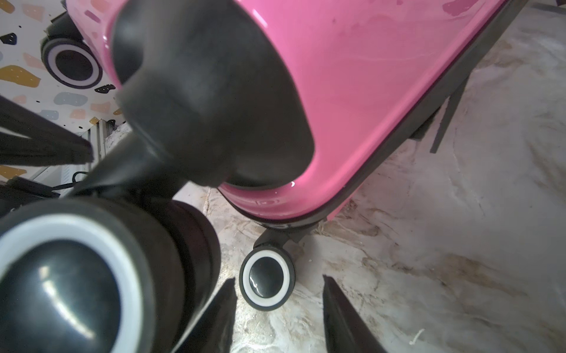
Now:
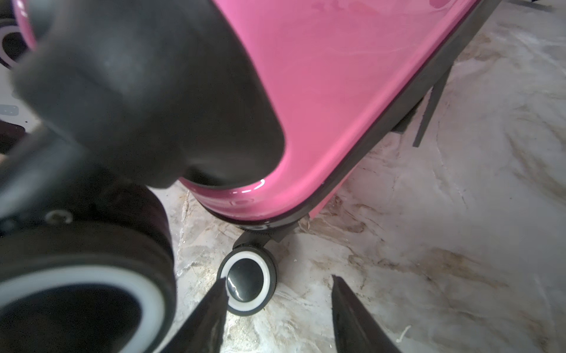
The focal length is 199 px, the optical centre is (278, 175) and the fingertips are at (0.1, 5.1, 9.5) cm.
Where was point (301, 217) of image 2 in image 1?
[321, 219]
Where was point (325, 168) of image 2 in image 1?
[345, 174]
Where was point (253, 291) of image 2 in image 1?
[273, 288]
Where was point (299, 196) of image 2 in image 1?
[321, 199]
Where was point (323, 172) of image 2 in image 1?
[343, 177]
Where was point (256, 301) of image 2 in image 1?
[277, 297]
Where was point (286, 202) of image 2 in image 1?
[309, 203]
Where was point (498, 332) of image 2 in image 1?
[515, 340]
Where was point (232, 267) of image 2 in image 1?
[254, 265]
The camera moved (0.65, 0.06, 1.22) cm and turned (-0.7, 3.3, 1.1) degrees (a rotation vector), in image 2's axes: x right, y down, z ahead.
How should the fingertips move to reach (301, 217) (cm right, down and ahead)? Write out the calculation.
Match in image 1: (321, 219)
Lens distortion: small
Corrected for the turn = (321, 219) rotated by (0.7, -3.3, -1.1) degrees = (310, 215)
Disparity in x = 310 - 301 = 9 px, too small to triangulate
Depth ≈ 11.6 cm
Right of the camera ≈ 1.3 cm
Down from the camera ≈ 2.3 cm
From the fingertips = (right, down, depth) - fingertips = (1.3, 2.3, 11.6) - (0.1, 5.1, 9.5) = (1.2, -2.8, 2.1) cm
Between the fingers? no
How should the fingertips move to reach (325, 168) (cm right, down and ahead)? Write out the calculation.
Match in image 1: (345, 174)
Lens distortion: small
Corrected for the turn = (345, 174) rotated by (0.7, -3.3, -1.1) degrees = (332, 170)
Disparity in x = 332 - 325 = 7 px, too small to triangulate
Depth ≈ 9.7 cm
Right of the camera = (x - centre x) * depth / focal length = (325 - 278) * 9.7 / 199 = 2.3 cm
Down from the camera = (y - centre y) * depth / focal length = (168 - 175) * 9.7 / 199 = -0.3 cm
From the fingertips = (right, down, depth) - fingertips = (2.3, -0.3, 9.7) - (0.1, 5.1, 9.5) = (2.2, -5.4, 0.2) cm
Between the fingers? no
